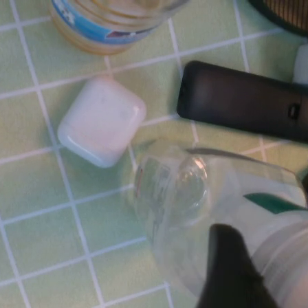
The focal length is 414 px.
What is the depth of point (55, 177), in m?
0.28
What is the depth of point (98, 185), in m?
0.28
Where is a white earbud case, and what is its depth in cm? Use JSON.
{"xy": [103, 120], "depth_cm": 26.1}
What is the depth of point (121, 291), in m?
0.30
